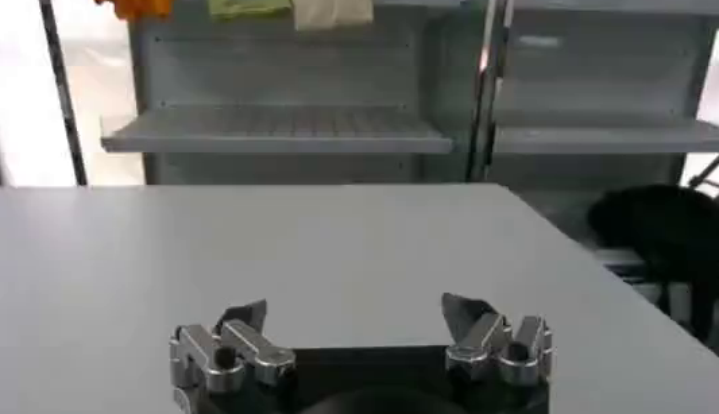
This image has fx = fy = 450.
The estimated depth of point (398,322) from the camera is 352 millimeters.
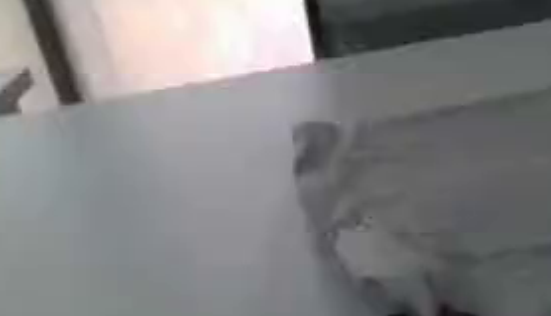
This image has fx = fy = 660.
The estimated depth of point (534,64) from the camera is 540 millimeters.
